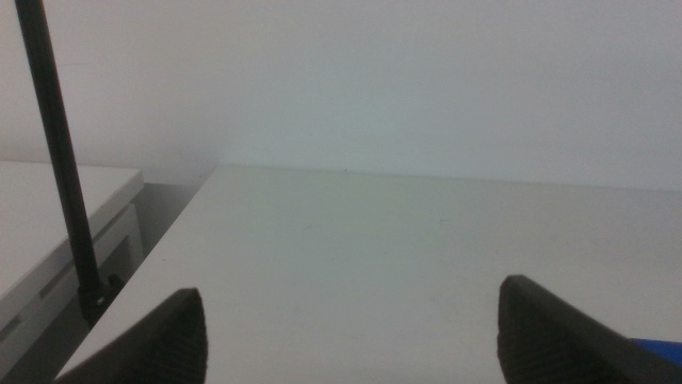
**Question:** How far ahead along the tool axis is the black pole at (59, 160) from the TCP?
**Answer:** About 31.8 cm, forward only.

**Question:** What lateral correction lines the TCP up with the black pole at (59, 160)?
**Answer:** Close to 25.6 cm to the left.

